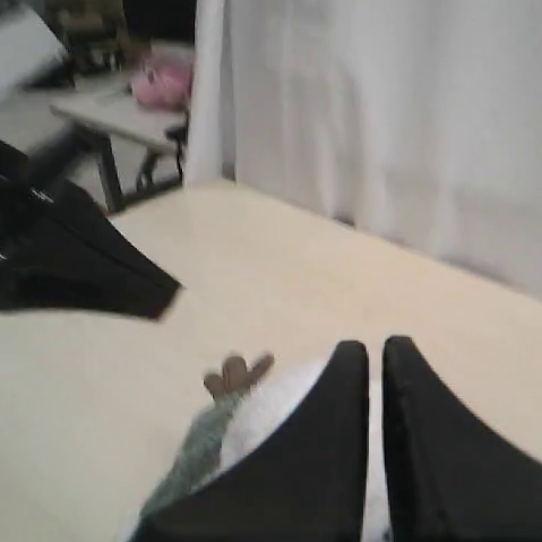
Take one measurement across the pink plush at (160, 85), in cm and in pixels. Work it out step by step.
Real span ≈ 10.4 cm
Edge pixels: (159, 107), (163, 55)
Span in the image = √((163 − 159)² + (107 − 55)²) = 52 px
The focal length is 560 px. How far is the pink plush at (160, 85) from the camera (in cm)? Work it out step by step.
Depth = focal length × real span / span in the image = 560 × 10.4 / 52 = 112.0 cm
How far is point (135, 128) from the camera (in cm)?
108.6
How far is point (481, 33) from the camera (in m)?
0.603
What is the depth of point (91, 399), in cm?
52.4
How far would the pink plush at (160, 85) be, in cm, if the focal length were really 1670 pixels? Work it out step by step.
Depth = focal length × real span / span in the image = 1670 × 10.4 / 52 = 334.0 cm
